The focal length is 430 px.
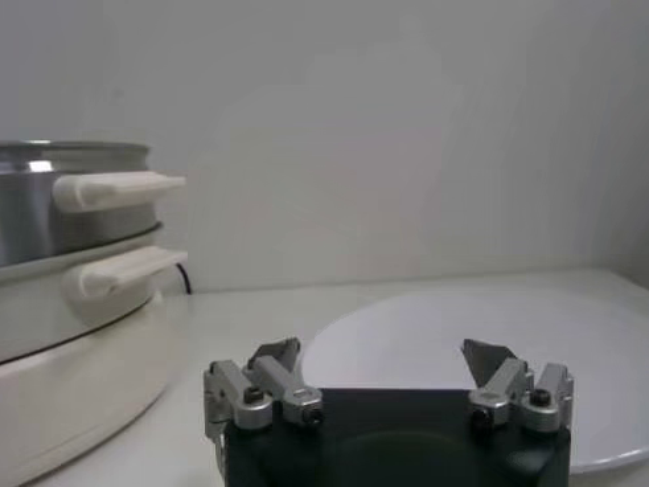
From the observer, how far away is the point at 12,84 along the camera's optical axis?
2.339 ft

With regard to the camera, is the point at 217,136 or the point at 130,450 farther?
the point at 217,136

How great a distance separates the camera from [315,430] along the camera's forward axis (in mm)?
140

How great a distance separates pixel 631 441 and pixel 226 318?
0.472m

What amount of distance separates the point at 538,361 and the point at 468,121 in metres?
0.387

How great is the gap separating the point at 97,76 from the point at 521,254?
2.339 ft

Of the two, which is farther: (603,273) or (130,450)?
(603,273)

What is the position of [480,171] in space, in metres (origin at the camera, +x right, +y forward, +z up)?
(0.238, 0.641, 0.110)

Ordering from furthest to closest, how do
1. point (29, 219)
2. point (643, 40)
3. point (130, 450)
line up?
point (643, 40) > point (130, 450) > point (29, 219)

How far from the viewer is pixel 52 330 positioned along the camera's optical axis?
29.5 centimetres

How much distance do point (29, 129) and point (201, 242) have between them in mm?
322

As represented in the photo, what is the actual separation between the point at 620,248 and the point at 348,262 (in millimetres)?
429

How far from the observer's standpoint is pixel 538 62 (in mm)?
600

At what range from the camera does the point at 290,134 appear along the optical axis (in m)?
0.669

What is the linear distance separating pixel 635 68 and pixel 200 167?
2.179 feet

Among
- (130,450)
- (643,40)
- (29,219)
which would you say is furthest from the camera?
(643,40)

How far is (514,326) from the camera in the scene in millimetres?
439

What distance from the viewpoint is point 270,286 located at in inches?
28.26

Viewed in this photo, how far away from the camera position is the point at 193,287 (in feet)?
2.414

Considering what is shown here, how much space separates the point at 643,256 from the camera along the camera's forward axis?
63.4 centimetres

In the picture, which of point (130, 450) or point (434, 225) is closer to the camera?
point (130, 450)

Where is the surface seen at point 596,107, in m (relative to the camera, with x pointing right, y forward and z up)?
(0.400, 0.601, 0.199)

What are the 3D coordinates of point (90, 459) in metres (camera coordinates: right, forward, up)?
(-0.166, 0.321, -0.154)
